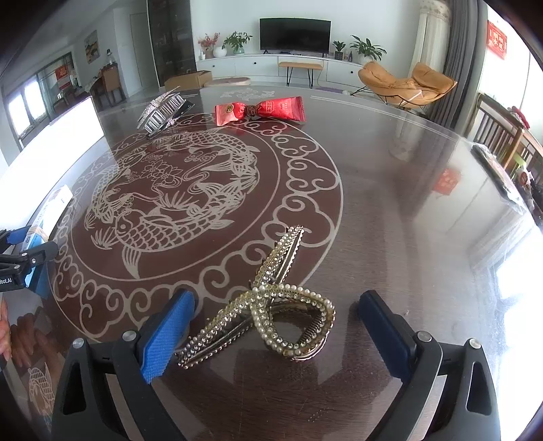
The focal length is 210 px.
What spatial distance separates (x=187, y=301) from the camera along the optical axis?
0.104 metres

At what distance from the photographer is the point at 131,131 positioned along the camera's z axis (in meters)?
0.282

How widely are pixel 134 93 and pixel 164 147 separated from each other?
4.725 m

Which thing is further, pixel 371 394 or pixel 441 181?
pixel 441 181

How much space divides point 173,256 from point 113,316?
65mm

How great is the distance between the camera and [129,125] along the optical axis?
0.306m

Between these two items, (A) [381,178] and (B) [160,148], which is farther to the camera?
(B) [160,148]

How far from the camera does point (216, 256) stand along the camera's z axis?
0.444 ft

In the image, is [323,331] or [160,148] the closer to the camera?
[323,331]

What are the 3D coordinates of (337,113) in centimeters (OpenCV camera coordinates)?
(10.2, -19.4, 28.9)

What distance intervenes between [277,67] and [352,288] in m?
2.818

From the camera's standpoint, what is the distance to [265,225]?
0.495 feet

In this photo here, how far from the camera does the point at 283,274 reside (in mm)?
116

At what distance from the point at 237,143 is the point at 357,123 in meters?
0.187

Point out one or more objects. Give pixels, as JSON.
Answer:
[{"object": "gold pearl-studded hair clip", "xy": [272, 309]}]

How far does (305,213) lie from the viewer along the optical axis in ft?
0.517

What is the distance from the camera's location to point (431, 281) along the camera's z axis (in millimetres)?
121

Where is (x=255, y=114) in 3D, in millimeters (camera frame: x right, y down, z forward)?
(-28, -164, 255)
